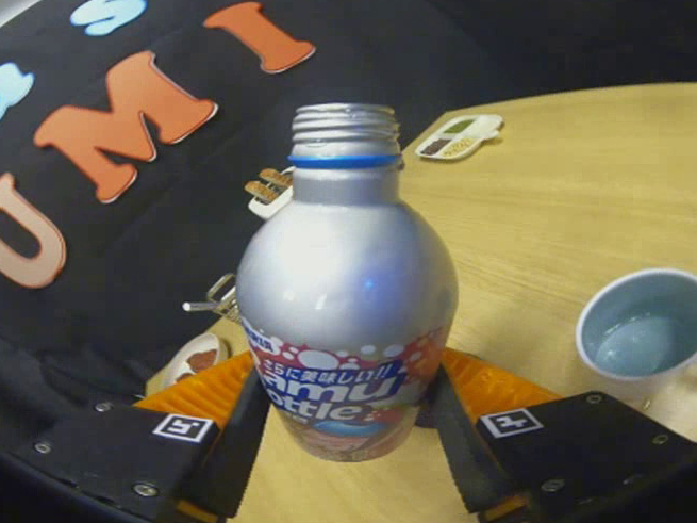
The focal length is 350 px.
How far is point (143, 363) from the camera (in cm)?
65.9
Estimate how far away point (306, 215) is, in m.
0.09
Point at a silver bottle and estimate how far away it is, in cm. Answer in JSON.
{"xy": [348, 288], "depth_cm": 7.9}
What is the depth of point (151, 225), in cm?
58.9
